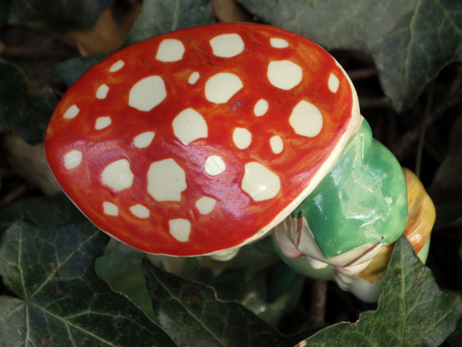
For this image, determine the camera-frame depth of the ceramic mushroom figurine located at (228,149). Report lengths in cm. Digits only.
18
